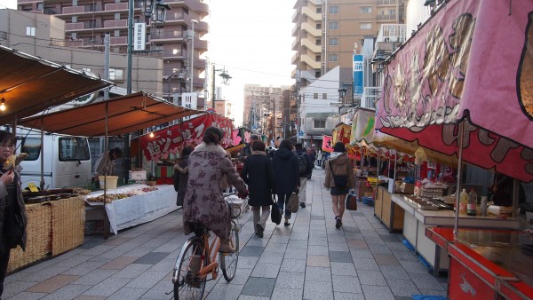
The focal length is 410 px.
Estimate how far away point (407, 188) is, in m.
8.99
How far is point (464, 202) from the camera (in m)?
5.91
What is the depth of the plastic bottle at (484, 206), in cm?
571.5
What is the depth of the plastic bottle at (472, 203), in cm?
569.7
